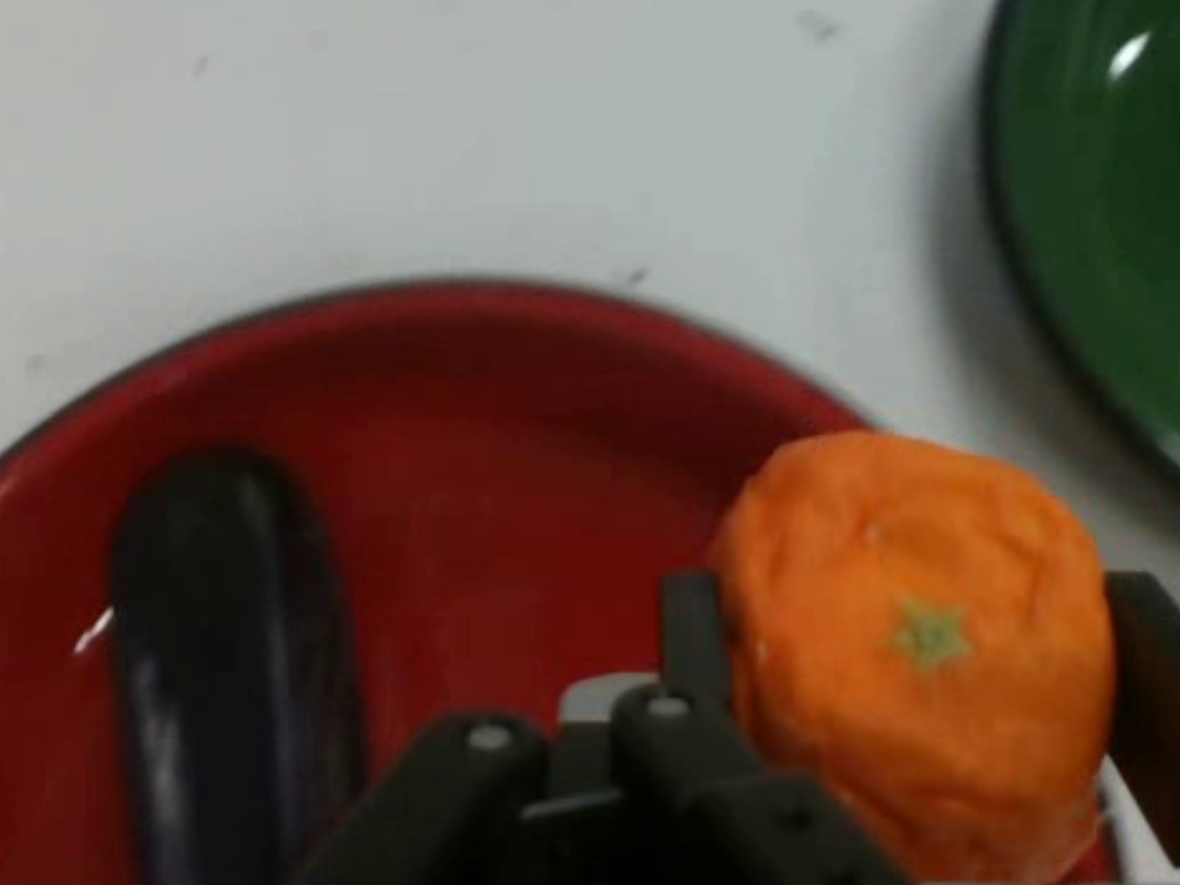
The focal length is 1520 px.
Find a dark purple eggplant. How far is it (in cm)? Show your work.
Location: (236, 704)
Edges: (122, 726), (360, 694)
Span in the image = √((360 - 122)² + (726 - 694)²) = 240 px
Actual span ≈ 4.2 cm
Distance = focal length × actual span / span in the image = 1520 × 4.2 / 240 = 26.6 cm
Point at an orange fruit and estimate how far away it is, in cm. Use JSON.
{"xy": [918, 640], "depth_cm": 15.7}
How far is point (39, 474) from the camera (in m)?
0.305
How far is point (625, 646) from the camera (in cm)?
30.5
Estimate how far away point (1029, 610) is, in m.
0.160
